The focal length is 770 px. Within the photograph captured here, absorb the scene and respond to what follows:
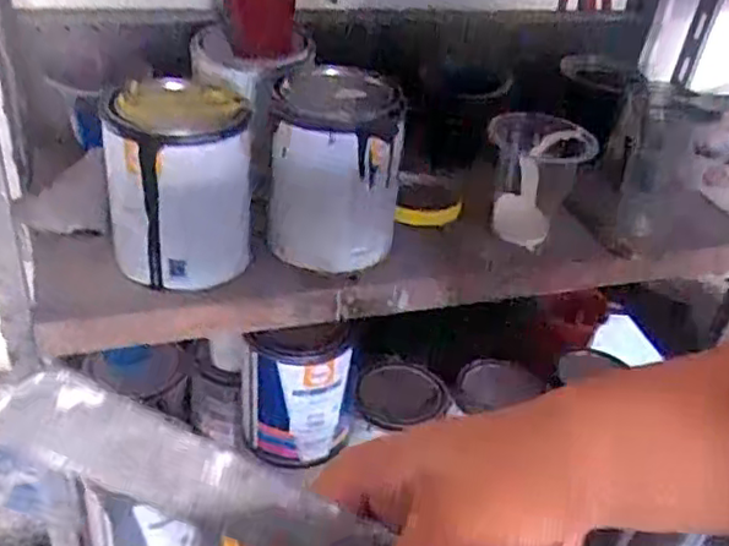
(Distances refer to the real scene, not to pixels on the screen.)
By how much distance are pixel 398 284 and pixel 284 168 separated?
132 millimetres

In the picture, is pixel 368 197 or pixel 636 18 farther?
pixel 636 18

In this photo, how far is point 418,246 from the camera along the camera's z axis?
0.672 metres

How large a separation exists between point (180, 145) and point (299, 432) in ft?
0.998

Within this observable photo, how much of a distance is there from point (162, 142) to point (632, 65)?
0.699 metres

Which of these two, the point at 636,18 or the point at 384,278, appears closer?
the point at 384,278

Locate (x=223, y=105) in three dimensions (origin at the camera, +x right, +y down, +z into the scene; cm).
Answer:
(-10.5, -12.4, 56.8)

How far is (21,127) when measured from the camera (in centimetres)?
72.9

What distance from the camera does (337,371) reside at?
2.232 ft

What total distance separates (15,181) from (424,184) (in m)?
0.416

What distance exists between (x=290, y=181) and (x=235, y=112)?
67mm

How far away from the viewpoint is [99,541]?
0.734m

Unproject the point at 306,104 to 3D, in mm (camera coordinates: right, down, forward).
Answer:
(-43, -126, 574)

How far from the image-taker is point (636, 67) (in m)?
1.004

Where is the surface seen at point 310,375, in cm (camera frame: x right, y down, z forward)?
(-4.7, 8.9, 66.9)

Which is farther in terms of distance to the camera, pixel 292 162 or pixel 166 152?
pixel 292 162

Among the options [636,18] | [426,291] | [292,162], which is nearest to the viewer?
[292,162]

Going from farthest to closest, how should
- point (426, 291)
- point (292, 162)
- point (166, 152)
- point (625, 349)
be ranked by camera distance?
point (625, 349) → point (426, 291) → point (292, 162) → point (166, 152)

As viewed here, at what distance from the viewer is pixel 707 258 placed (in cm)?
75.9

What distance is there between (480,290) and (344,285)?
0.431 feet

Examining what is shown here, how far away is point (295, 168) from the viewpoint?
1.892 ft

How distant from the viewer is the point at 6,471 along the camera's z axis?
1.106 m

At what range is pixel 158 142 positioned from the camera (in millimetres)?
515
